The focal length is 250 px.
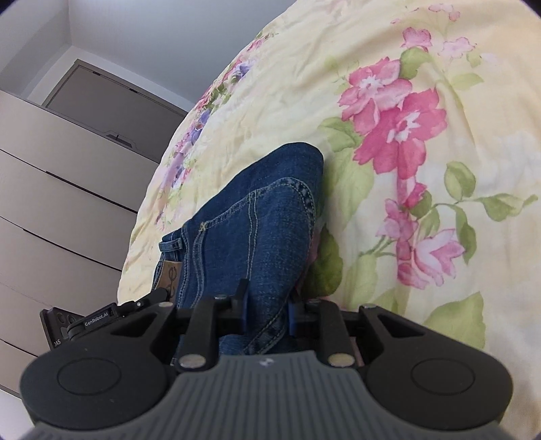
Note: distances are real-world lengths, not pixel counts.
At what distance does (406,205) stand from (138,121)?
9.029 ft

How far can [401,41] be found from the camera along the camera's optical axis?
0.148m

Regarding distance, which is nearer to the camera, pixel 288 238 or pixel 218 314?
pixel 218 314

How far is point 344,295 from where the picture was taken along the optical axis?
0.130m

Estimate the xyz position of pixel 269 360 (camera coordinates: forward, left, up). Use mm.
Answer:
(56, -1, -33)

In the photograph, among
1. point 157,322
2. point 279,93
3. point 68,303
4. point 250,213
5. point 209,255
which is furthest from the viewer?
point 68,303

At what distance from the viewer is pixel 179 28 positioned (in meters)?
1.582

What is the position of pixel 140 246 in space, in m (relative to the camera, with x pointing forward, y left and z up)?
(0.601, 0.329, -0.049)

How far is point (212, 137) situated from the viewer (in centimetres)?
41.3

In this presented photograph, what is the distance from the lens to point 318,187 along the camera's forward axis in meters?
0.155

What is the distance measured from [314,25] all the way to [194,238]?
360 millimetres

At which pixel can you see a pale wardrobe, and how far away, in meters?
(50, 203), 1.234 meters

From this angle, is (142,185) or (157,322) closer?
(157,322)

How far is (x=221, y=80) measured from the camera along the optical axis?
658mm

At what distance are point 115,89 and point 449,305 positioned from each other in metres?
3.004

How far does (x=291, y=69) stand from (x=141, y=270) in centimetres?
50.9

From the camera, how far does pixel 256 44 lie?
56.1cm

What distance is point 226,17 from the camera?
1453mm
